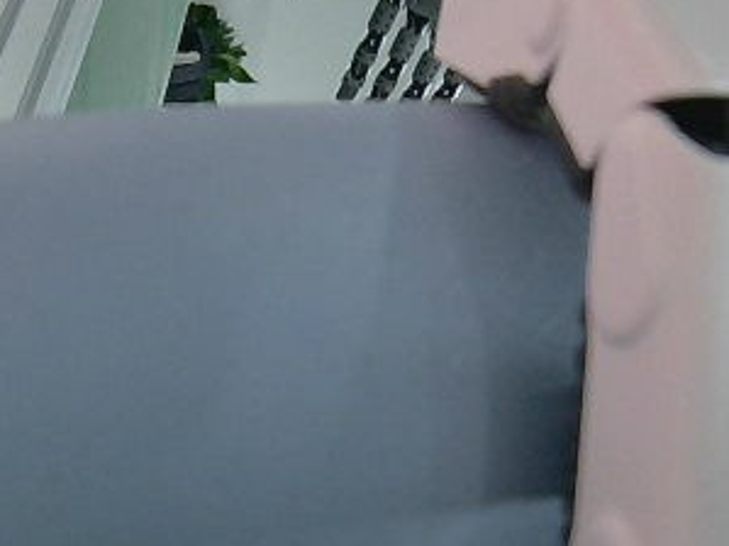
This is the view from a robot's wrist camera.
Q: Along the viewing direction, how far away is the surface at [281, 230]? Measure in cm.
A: Around 10 cm
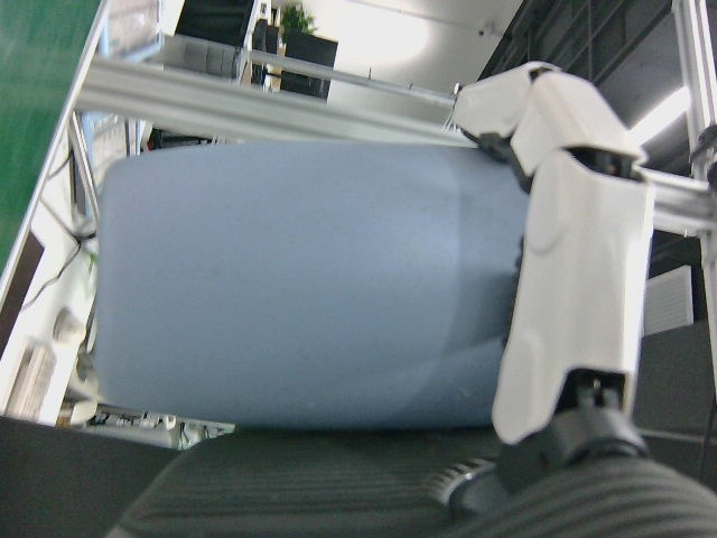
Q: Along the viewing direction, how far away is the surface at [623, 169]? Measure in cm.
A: Around 8 cm
